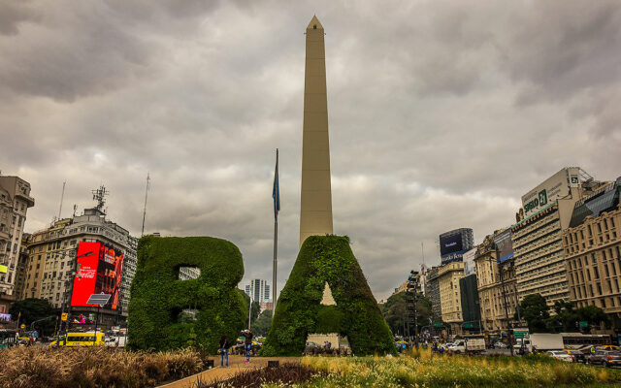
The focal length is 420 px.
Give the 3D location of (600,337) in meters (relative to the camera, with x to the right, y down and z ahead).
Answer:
(33.91, 16.75, 49.12)

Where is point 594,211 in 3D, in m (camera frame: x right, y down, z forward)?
(46.79, 2.96, 69.19)

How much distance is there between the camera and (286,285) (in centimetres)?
2234

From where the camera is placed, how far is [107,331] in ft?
252

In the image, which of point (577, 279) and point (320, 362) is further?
point (577, 279)

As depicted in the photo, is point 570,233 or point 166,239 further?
point 570,233

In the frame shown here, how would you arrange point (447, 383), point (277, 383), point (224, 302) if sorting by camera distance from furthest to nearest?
1. point (224, 302)
2. point (447, 383)
3. point (277, 383)

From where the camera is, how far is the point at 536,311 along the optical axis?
68500mm

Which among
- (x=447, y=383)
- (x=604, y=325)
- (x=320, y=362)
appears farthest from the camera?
(x=604, y=325)

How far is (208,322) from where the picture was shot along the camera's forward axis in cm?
2077

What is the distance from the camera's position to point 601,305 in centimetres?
6444

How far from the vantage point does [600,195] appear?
6900 centimetres

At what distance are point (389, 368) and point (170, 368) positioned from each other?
24.7ft

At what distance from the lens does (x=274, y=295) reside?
31.9 meters

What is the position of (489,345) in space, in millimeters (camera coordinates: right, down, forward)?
(27569, 23385, 64625)

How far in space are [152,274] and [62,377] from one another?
37.4 ft

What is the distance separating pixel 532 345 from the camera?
42656 millimetres

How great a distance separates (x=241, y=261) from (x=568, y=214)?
75.9 metres

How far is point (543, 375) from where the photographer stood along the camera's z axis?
1293 centimetres

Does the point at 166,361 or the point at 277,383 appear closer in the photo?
the point at 277,383

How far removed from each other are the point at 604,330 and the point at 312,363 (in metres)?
65.3

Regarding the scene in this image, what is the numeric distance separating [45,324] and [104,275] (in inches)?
586

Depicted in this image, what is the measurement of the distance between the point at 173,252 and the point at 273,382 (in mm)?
13314
